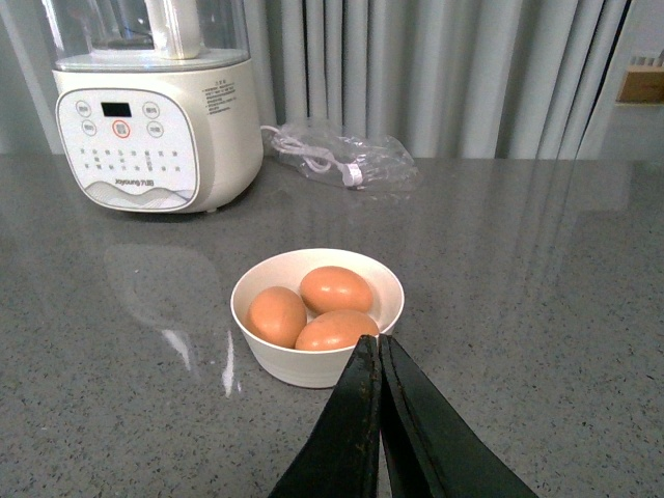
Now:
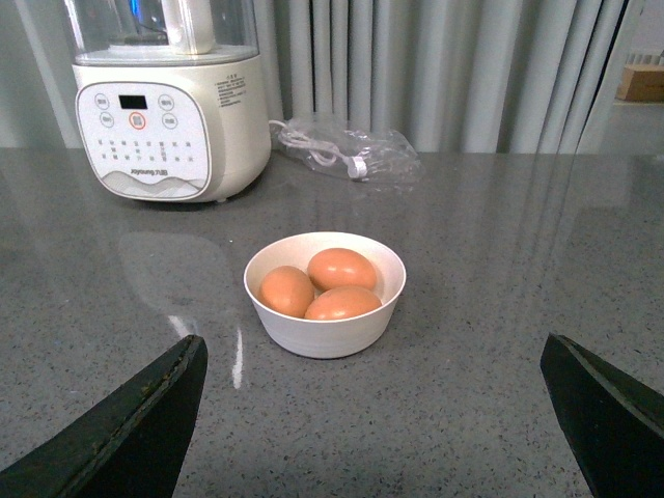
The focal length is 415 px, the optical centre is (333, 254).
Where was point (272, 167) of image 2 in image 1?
[264, 174]
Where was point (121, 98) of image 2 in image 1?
[104, 105]
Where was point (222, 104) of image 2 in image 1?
[210, 111]
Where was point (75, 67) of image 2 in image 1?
[55, 73]
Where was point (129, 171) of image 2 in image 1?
[113, 181]
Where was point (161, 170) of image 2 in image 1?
[147, 180]
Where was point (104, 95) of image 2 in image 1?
[85, 103]
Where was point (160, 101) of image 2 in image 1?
[145, 108]
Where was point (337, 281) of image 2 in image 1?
[331, 303]
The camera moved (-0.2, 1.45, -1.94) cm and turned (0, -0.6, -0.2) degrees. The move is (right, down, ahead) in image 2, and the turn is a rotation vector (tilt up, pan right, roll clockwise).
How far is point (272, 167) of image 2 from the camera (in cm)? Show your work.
In image 1: (264, 174)
Lens distortion: small
With the camera's turn undone = (264, 174) rotated by (0, 0.6, 0.2) degrees = (269, 174)
Shift in y = 174 - 167 = 7 px, too small to triangulate
Depth: about 66.2 cm
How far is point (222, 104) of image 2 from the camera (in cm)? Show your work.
In image 1: (210, 111)
Lens distortion: small
With the camera's turn undone = (210, 111) rotated by (0, 0.6, 0.2) degrees = (215, 111)
Shift in x = 215 - 222 = -7 px, too small to triangulate
Depth: about 45.4 cm
